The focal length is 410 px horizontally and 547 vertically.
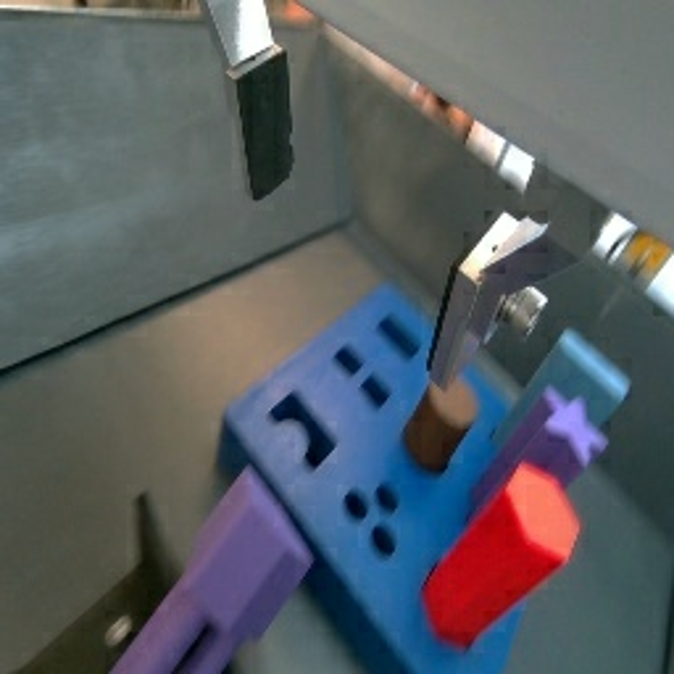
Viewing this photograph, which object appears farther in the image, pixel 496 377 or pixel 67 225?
pixel 496 377

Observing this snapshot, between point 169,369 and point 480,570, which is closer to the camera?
point 480,570

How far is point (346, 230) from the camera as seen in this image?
0.59 meters

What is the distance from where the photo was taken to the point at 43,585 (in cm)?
25.9

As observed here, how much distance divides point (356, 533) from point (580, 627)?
230 millimetres

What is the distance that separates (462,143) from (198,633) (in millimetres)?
483

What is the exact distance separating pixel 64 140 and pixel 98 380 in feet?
0.53

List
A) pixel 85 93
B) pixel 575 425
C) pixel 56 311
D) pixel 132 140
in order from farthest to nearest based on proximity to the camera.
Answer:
pixel 132 140 > pixel 85 93 > pixel 56 311 > pixel 575 425

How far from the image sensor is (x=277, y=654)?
0.909ft

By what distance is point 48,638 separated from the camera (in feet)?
0.81

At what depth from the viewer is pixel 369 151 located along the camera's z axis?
579mm

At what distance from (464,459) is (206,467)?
21.9cm

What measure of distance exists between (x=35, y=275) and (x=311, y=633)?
308 mm

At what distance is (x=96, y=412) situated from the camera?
33.2 centimetres

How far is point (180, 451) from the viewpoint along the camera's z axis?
336 millimetres

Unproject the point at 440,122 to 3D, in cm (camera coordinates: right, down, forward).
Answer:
(14.2, -20.5, 52.1)

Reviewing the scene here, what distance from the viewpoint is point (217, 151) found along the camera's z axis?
18.06 inches

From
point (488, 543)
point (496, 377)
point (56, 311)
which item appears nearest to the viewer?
point (488, 543)

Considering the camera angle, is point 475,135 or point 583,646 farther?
point 475,135

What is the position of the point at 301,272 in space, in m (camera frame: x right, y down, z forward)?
(-0.034, -0.060, 0.508)

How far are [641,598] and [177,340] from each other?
48.4 cm

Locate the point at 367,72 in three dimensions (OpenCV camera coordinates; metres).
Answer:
(0.052, -0.274, 0.564)

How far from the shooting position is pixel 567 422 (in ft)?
0.84
